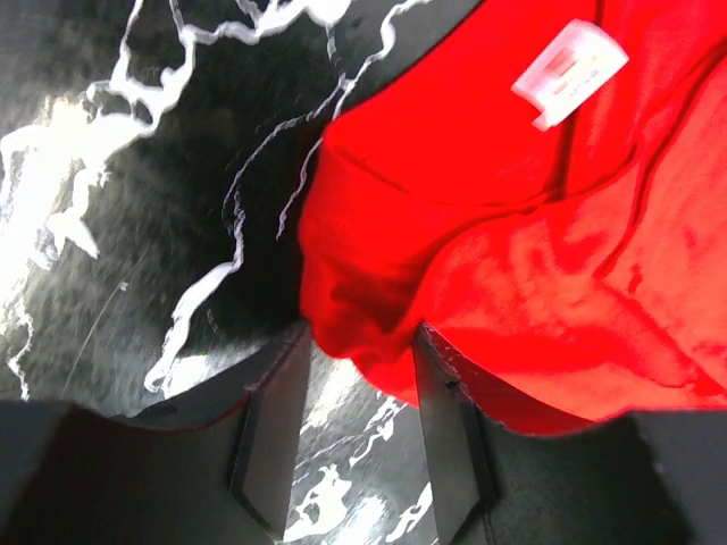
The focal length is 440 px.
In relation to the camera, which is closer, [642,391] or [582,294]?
[582,294]

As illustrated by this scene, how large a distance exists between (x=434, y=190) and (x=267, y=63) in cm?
6.3

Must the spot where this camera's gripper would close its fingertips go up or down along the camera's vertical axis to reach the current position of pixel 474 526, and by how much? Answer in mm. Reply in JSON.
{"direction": "down", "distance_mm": 21}

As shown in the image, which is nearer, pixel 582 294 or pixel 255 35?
pixel 255 35

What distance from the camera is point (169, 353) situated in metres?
0.137

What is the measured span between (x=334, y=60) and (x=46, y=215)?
85 mm

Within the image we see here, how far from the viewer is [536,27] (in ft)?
0.435

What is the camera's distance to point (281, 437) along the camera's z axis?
0.098 metres

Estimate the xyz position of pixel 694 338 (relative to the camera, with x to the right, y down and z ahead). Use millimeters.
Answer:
(157, 30, 208)

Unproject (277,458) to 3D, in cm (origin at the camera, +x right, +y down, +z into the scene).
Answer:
(-1.9, 4.0, 9.6)

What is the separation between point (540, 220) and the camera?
156mm

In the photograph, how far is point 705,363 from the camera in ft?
0.710

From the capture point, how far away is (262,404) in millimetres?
82

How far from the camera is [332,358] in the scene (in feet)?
0.503

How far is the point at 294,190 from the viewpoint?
0.132 meters

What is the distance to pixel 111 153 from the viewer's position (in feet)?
0.362

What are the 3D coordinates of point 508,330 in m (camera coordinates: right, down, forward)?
(0.056, 0.021, 0.173)

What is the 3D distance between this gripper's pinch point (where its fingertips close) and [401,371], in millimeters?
23

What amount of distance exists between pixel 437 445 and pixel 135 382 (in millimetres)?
95

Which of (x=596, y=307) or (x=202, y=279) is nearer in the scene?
(x=202, y=279)

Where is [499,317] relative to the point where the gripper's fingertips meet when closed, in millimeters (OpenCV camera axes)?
(53, -4, 18)

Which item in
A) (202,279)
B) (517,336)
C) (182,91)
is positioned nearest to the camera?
(182,91)

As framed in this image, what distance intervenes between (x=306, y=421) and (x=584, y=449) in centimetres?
14.0

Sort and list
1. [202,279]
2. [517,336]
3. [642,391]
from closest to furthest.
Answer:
[202,279]
[517,336]
[642,391]

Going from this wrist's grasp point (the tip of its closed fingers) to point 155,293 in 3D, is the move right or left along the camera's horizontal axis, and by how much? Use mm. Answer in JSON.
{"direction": "left", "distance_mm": 59}

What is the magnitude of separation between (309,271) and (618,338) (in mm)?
140

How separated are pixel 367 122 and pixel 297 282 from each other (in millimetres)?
54
